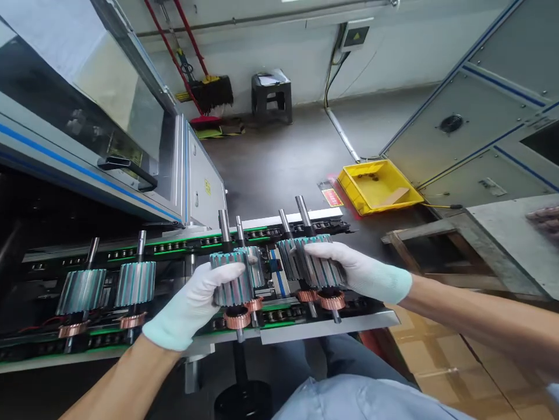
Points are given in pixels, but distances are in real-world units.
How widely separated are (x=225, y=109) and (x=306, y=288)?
7.201 feet

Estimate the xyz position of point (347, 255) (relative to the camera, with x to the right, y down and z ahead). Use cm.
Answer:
(8.2, 7.4, 23.2)

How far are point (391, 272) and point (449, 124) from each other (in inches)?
48.31

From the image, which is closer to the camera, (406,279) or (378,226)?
(406,279)

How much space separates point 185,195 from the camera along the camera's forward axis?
0.56 meters

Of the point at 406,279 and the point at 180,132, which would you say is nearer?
the point at 406,279

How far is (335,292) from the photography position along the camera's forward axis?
0.26 meters

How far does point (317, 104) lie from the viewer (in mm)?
1924

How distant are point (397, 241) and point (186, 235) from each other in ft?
3.92

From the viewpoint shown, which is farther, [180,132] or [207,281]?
[180,132]

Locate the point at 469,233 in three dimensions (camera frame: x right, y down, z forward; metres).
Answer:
(0.716, 0.117, 0.777)

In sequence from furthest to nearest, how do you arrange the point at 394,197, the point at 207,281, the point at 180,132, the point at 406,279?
the point at 394,197 > the point at 180,132 > the point at 406,279 > the point at 207,281

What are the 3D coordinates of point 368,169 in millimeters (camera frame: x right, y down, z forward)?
(675, -411, 1484)

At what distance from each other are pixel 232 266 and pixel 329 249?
0.397 ft

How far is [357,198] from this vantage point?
4.538 feet

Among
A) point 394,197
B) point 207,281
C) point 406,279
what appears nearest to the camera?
point 207,281

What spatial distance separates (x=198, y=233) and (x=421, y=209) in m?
1.71

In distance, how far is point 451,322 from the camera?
22.6 centimetres

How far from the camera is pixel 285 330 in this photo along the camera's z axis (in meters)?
0.31

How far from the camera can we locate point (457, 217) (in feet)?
2.66

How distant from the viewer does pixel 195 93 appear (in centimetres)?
145.8

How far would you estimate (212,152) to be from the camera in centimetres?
184.7

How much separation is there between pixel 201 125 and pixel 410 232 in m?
2.02
